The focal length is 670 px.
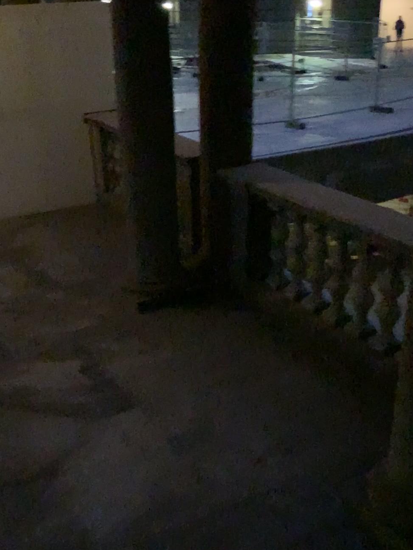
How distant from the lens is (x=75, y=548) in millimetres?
2953

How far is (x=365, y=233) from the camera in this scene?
157 inches

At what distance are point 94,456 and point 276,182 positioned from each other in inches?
89.2

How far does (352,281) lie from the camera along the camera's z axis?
4253mm

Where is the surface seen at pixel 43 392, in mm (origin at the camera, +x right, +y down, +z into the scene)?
(-1017, 737, 4162)

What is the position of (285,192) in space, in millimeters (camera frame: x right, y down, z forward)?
(535, -556, 4617)

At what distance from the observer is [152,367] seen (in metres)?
4.41

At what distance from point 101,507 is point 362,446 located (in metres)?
1.42

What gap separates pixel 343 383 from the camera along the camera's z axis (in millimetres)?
4151

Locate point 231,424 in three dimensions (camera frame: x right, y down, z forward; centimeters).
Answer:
(14, 86, 382)

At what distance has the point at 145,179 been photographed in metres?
4.93

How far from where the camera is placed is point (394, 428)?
114 inches

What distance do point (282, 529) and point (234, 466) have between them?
1.66 feet

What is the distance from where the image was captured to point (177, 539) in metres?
3.01

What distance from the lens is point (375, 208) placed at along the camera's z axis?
4001 mm
